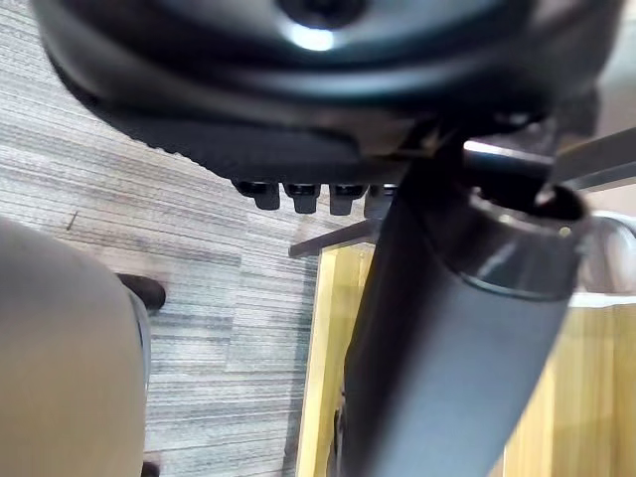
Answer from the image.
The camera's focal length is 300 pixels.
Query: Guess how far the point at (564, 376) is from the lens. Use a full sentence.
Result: The point at (564, 376) appears at a camera distance of 26.9 centimetres.
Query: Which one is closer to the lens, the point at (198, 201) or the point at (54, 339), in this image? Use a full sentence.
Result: When the point at (198, 201) and the point at (54, 339) are compared by distance to the camera, the closer is the point at (54, 339).
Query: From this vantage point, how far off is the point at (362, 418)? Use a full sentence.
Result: The distance from the camera to the point at (362, 418) is 5.4 centimetres.
